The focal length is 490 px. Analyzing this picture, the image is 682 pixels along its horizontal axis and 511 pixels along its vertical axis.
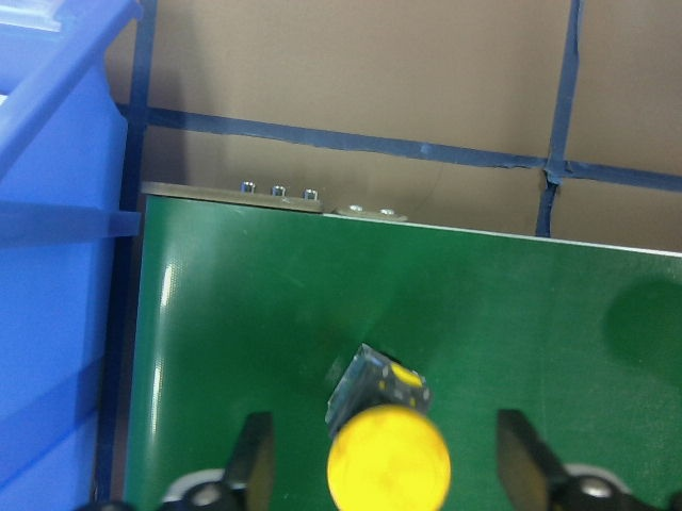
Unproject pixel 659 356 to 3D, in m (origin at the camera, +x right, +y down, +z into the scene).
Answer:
(0.149, 0.047, 0.233)

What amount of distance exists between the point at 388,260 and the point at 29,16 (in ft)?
0.629

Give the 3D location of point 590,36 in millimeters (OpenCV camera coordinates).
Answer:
(146, -131, 292)

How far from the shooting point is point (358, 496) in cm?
16.7

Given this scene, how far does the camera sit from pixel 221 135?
0.286 m

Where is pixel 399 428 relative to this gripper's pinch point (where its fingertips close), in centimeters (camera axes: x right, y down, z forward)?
(0.7, 0.2, 1.2)

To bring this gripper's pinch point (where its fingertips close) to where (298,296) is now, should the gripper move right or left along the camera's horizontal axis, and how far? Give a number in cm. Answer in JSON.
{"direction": "left", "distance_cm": 3.3}

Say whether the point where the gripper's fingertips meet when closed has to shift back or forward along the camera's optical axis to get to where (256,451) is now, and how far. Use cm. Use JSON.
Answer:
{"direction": "back", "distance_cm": 2.6}

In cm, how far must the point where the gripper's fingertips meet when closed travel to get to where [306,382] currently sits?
7.0

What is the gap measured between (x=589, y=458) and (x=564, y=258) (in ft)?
0.315

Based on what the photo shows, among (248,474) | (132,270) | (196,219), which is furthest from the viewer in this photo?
(132,270)

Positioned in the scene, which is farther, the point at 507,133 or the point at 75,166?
the point at 507,133

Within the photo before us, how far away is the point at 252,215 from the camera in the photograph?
218mm

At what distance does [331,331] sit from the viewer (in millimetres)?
223

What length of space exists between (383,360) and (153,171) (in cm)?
17.1

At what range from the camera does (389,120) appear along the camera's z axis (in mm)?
290

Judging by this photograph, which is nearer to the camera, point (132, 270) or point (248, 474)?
point (248, 474)

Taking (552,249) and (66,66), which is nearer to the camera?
(66,66)

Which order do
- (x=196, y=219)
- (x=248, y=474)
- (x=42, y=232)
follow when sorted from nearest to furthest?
(x=248, y=474) < (x=42, y=232) < (x=196, y=219)

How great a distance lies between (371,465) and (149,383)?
110mm

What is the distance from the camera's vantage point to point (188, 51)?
28.2 cm

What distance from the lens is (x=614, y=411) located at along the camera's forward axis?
23.3cm

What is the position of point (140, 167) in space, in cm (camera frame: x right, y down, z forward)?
(-11.7, -5.1, 28.3)

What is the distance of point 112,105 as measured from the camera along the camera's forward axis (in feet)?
0.828

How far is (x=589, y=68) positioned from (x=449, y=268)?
168 mm

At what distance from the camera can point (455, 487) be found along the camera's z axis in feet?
0.755

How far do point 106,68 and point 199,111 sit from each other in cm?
5.7
